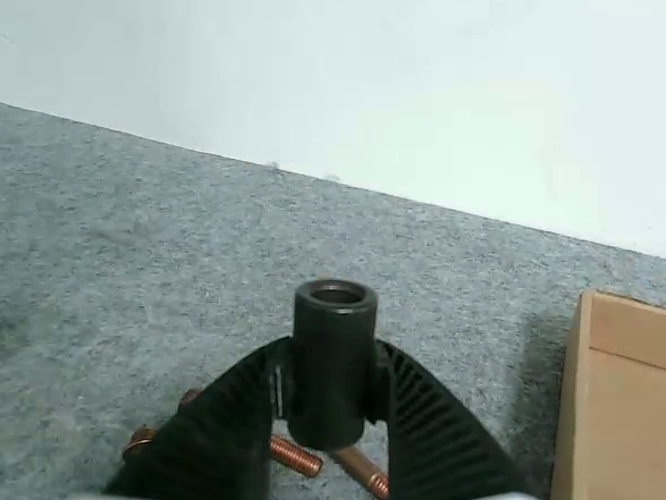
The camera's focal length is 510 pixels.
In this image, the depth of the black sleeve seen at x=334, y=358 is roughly 4.7 inches.
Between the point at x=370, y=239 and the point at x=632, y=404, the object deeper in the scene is the point at x=370, y=239.
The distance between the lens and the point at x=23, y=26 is 21.2 inches.
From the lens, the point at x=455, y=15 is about 15.1 inches away.
